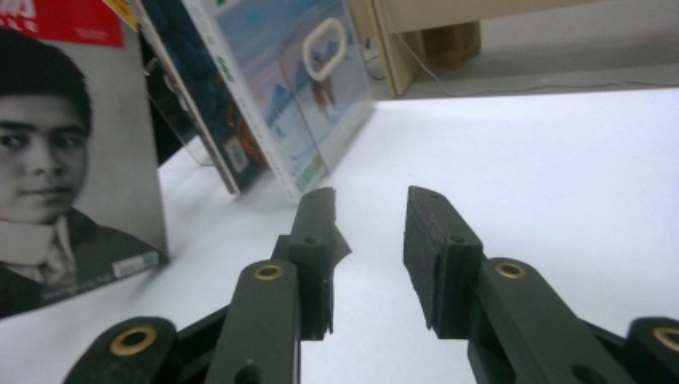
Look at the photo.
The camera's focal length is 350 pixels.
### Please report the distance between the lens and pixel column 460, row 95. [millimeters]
About 1693 millimeters.

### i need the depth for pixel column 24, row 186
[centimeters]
24.9 centimeters or so.

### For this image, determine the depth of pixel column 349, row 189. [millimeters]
That's 353 millimeters.

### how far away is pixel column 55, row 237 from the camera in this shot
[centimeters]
Maybe 27.1 centimeters.

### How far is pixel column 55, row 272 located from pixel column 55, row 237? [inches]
The distance is about 1.2 inches.

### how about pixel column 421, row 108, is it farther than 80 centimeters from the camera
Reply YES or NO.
NO

